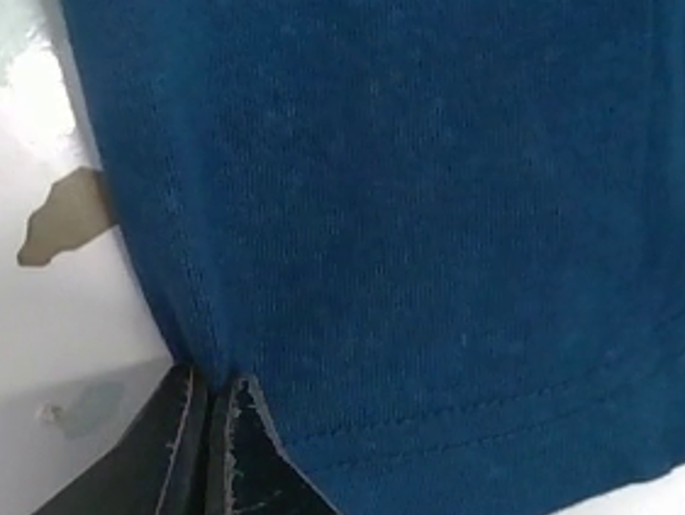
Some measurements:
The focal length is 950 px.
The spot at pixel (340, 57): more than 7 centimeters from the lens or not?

Yep.

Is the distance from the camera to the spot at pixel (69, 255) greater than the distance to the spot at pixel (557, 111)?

Nope.

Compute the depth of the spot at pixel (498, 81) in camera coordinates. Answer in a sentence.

Relative to the camera, the spot at pixel (498, 81) sits at a depth of 15.3 centimeters.

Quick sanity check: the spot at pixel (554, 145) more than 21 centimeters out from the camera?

Nope.

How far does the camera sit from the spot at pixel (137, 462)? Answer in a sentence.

Seen from the camera, the spot at pixel (137, 462) lies at a depth of 10.1 centimeters.

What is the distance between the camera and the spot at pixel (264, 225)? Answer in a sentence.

The camera sees the spot at pixel (264, 225) at a depth of 14.4 centimeters.

